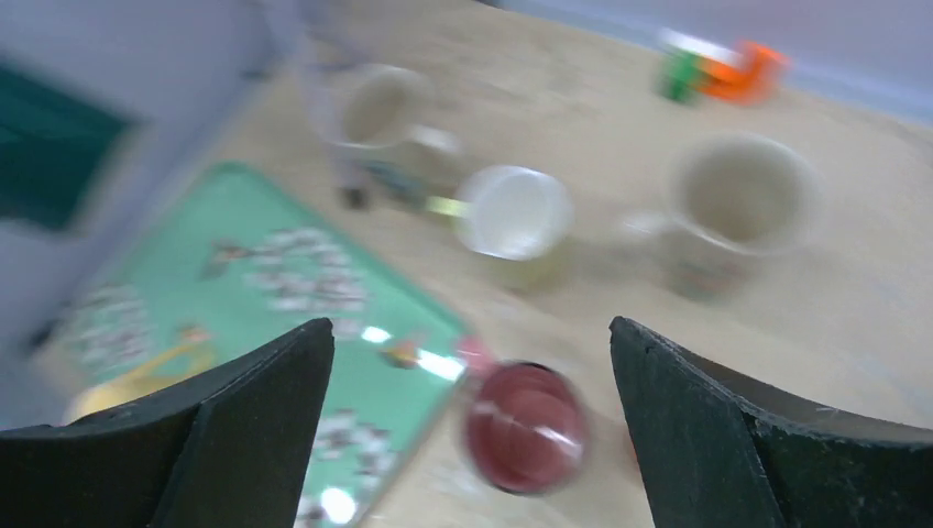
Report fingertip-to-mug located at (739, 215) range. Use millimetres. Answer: 327 mm
